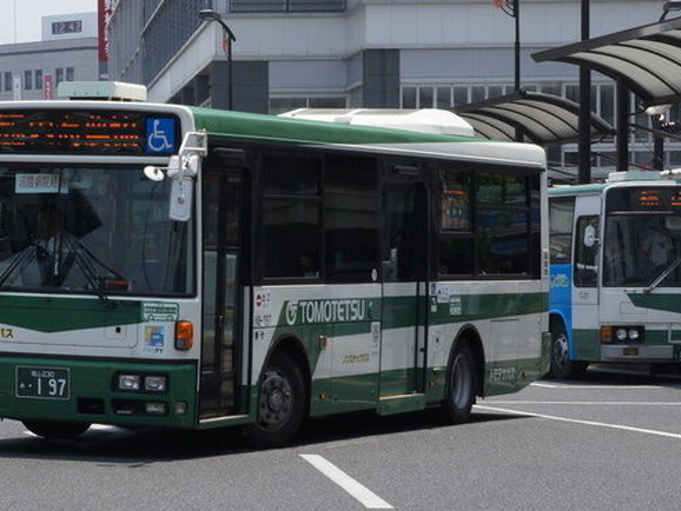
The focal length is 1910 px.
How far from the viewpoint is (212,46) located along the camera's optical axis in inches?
2756

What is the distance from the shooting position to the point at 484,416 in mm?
19585

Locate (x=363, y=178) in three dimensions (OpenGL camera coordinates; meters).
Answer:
(0.20, 0.66, -16.33)

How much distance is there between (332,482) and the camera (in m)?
12.2

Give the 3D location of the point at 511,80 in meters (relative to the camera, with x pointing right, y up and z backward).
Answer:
(6.21, 6.33, -69.17)

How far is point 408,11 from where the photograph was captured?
68.6 metres

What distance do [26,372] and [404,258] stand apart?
433 cm

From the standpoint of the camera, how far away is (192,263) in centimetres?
1367

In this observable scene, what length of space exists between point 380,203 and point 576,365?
11.2m

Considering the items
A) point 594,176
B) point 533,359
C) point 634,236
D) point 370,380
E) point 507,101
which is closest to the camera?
point 370,380

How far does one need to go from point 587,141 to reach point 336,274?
17.6 m

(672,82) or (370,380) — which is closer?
(370,380)

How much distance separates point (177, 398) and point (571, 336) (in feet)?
45.2

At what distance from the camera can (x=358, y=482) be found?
1228cm

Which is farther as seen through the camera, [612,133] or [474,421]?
[612,133]

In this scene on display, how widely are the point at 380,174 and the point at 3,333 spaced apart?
4029 mm

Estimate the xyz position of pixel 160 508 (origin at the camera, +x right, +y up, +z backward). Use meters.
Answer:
(-1.00, -1.42, -10.63)

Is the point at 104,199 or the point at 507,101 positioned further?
the point at 507,101

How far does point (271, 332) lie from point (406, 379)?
2.69 metres

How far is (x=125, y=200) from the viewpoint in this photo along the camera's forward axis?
13.8 m

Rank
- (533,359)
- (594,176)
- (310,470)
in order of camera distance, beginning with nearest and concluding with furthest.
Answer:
(310,470) → (533,359) → (594,176)

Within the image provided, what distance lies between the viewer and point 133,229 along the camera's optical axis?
13722mm

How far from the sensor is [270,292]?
14.7 m
